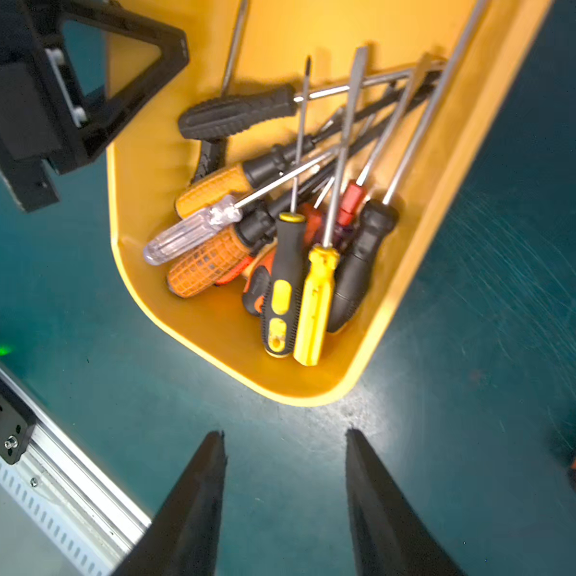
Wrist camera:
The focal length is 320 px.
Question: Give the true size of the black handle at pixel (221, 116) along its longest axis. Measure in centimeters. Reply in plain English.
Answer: Approximately 7.1 cm.

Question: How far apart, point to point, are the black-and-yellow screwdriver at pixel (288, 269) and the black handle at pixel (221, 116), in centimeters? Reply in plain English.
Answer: approx 9.0 cm

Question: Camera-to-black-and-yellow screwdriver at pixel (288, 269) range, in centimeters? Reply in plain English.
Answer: 17.8 cm, roughly.

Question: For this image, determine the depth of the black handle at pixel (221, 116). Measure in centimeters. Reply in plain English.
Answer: 18.4 cm, roughly.

